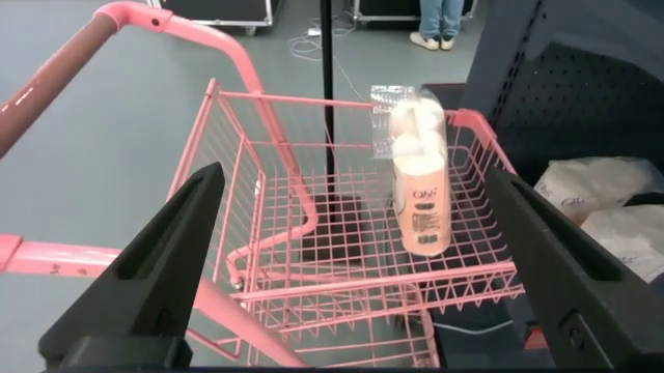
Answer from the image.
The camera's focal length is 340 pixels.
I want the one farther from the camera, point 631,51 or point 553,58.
point 553,58
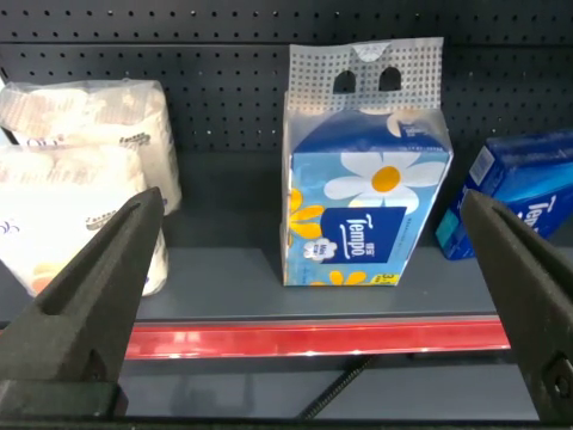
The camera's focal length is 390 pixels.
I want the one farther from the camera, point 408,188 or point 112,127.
point 112,127
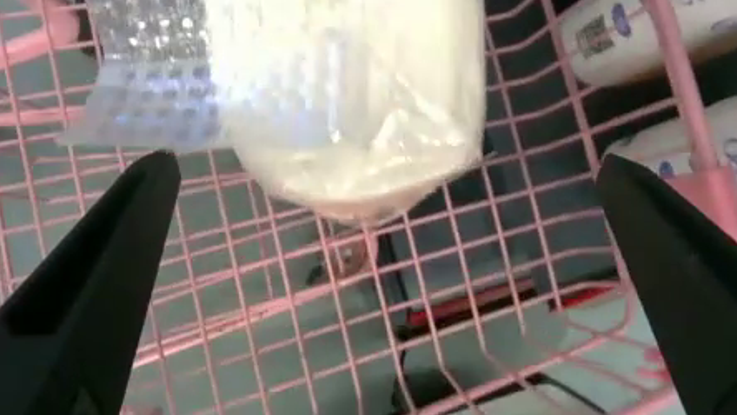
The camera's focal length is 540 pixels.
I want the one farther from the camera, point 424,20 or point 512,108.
point 512,108
